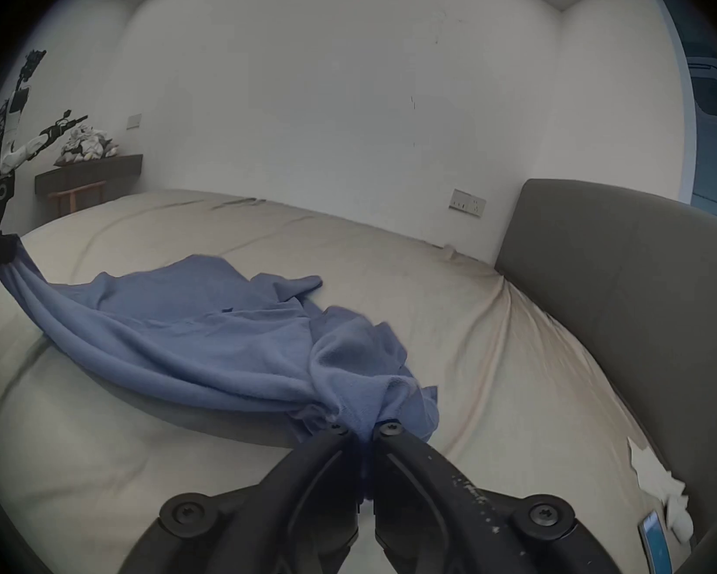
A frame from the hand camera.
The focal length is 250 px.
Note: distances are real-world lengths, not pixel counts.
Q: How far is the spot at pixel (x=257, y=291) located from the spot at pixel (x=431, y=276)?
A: roughly 19.4 inches
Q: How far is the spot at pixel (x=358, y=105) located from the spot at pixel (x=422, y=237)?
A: roughly 28.0 inches
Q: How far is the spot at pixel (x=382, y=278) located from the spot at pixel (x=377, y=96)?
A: roughly 36.2 inches
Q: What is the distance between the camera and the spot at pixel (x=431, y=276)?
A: roughly 27.3 inches
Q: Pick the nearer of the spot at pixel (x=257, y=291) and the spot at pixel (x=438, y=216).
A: the spot at pixel (x=257, y=291)
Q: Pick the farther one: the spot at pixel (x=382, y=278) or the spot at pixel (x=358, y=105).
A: the spot at pixel (x=358, y=105)
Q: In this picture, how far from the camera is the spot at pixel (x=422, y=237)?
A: roughly 46.3 inches
